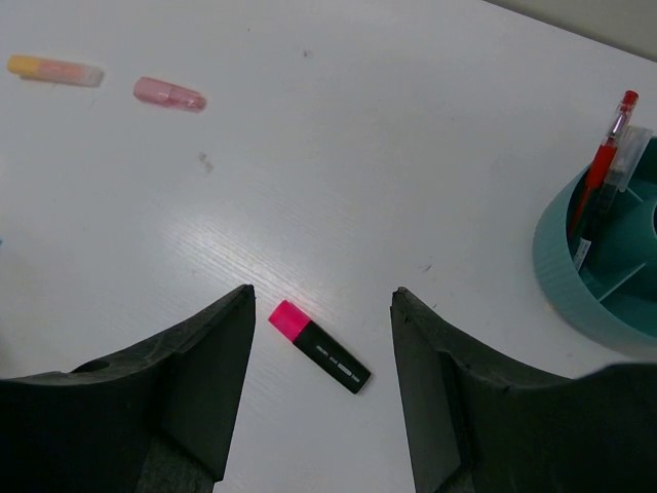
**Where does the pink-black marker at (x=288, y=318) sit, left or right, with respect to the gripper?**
Relative to the end effector, the pink-black marker at (x=288, y=318) falls on the left.

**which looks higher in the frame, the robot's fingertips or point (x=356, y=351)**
The robot's fingertips are higher in the frame.

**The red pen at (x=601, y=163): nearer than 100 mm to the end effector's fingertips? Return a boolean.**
False

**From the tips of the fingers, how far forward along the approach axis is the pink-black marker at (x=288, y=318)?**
Along the tool axis, the pink-black marker at (x=288, y=318) sits beyond the tool tip by 0.104 m.

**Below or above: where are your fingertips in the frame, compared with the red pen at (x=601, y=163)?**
The fingertips appear below the red pen at (x=601, y=163) in the frame.

